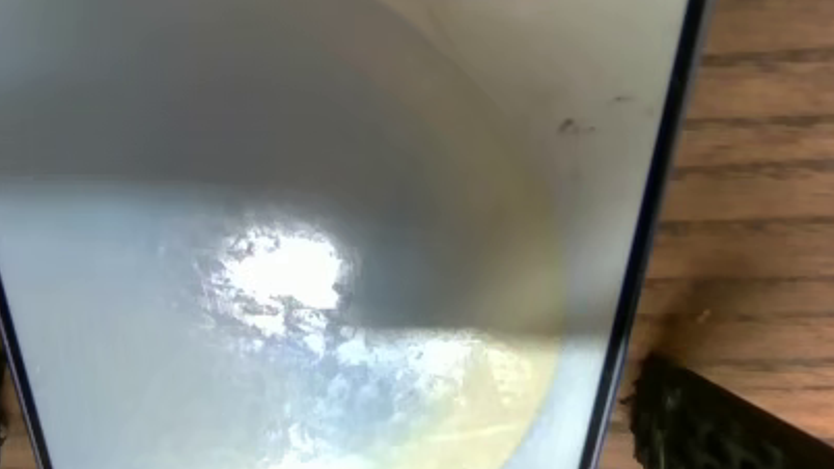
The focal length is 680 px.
Prompt: How should I move — left/right, up/down — so the gripper aims at the phone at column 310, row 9 in mm? Leave out the unit. Positive means left and up.
Response: (0, 55)

